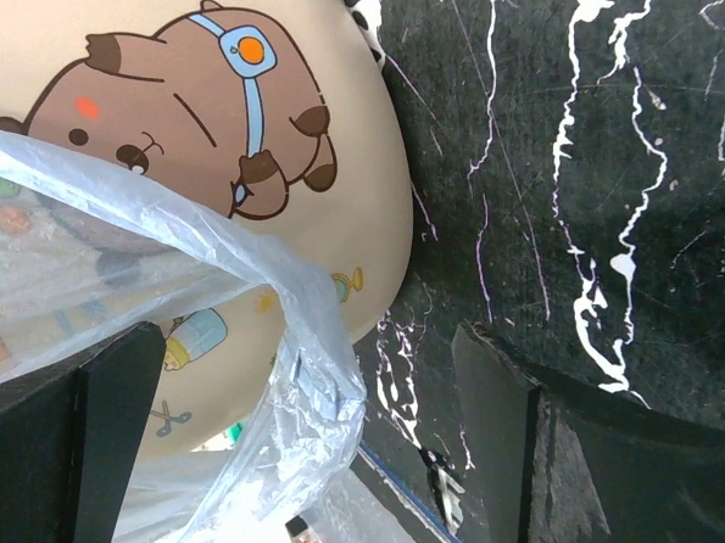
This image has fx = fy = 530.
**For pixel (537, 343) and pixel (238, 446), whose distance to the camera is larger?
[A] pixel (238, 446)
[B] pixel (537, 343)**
B

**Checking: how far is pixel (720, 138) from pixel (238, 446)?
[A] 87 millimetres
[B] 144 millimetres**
B

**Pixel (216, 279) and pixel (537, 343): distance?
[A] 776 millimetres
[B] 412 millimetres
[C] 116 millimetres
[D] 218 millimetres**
C

